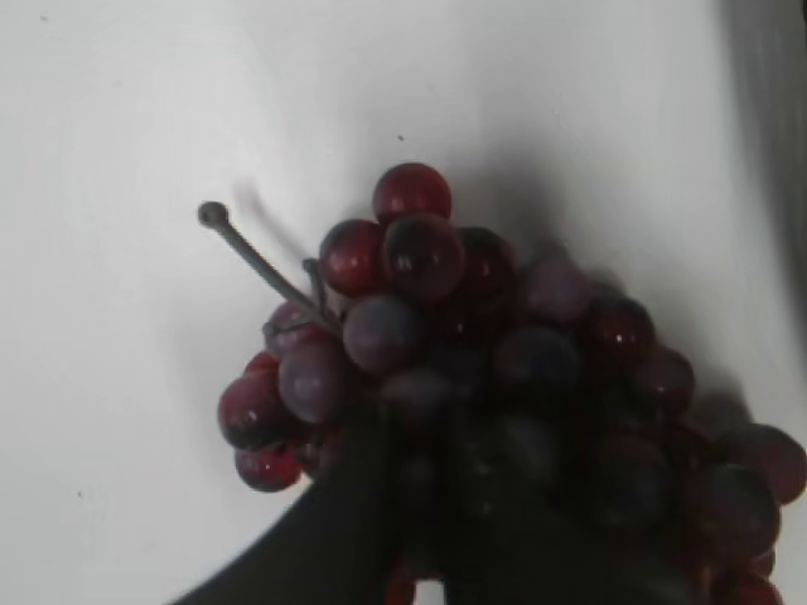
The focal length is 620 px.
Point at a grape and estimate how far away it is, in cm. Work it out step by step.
Pixel: (429, 290)
Edges: (423, 214), (423, 301)
Size in pixels = 301 − 214 = 87 px
True size ≈ 1.7 cm
Depth = focal length × true size / size in pixels = 620 × 1.7 / 87 = 12.1 cm
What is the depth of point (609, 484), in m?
0.119
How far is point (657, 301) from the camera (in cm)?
15.0
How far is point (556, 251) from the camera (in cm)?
14.7
